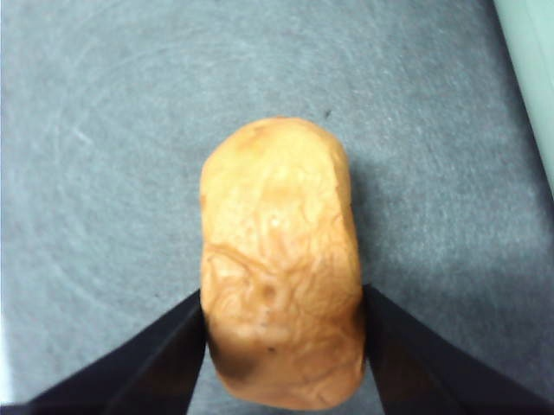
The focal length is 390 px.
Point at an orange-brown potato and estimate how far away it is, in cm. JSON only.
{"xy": [278, 251], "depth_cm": 9.7}
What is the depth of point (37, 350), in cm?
14.7
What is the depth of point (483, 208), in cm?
15.2
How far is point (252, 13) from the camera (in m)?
0.163
